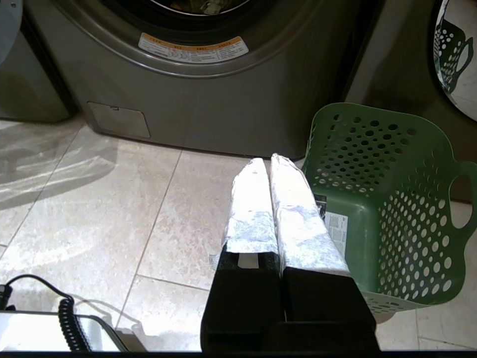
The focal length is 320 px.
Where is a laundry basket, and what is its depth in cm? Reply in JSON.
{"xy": [394, 199], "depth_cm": 80.0}
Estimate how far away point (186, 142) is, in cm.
94.6
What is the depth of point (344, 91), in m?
0.728
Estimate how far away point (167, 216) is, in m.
0.866
